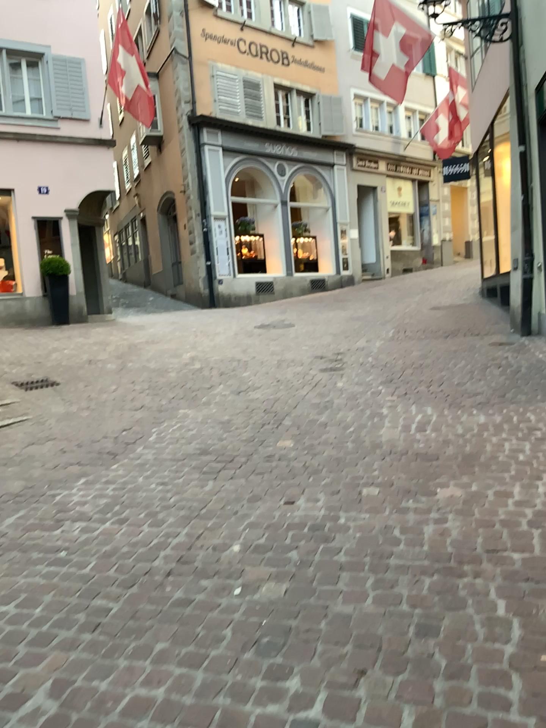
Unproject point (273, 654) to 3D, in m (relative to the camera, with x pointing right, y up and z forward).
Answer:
(0.00, -0.98, 2.00)

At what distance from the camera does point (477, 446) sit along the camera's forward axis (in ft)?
12.5

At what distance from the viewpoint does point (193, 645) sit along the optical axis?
6.88 feet

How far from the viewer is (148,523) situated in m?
3.12

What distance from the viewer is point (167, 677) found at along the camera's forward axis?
1.95 metres

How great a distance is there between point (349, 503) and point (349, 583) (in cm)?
77

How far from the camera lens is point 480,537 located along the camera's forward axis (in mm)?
2625

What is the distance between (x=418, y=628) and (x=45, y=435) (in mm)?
3649

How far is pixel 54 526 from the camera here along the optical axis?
10.4 ft

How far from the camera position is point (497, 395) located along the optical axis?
5.00m

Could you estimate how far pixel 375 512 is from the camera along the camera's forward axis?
2.99 metres

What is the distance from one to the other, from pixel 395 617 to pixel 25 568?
168 centimetres

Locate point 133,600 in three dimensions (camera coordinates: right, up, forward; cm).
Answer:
(-55, -98, 242)

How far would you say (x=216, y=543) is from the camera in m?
2.83

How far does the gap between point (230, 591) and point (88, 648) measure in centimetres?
56

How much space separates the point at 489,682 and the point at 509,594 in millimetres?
478

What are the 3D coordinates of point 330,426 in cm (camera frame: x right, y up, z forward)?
(44, -53, 457)
